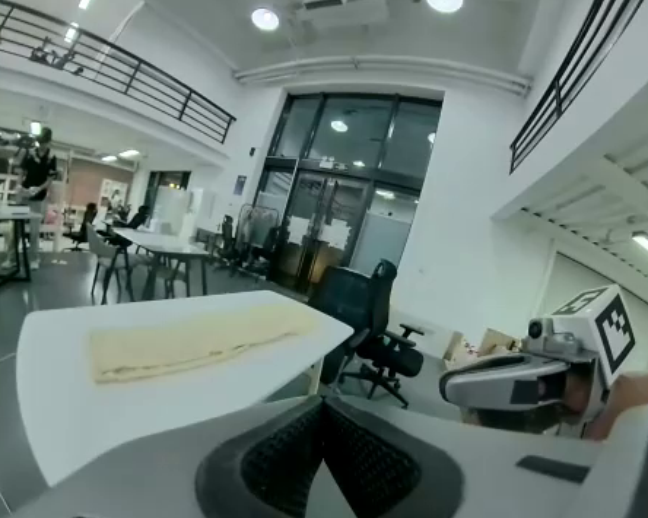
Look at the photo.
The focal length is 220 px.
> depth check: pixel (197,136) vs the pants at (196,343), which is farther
Pixel (197,136).
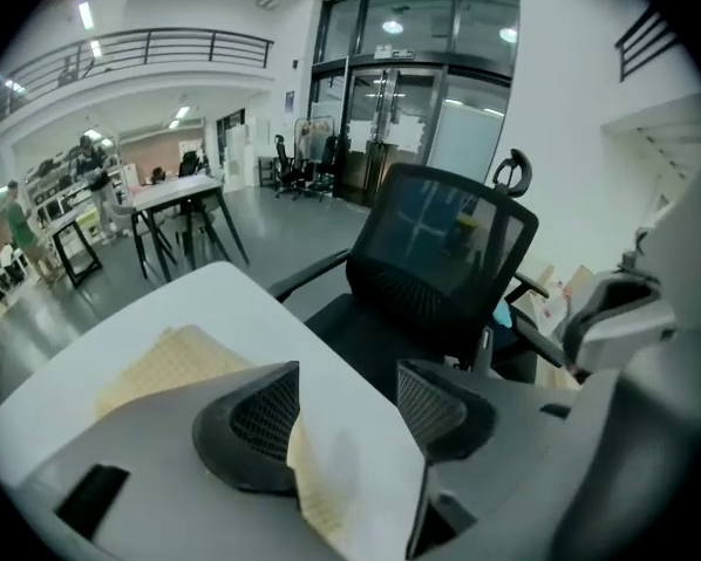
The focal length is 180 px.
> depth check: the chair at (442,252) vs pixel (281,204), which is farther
Pixel (281,204).
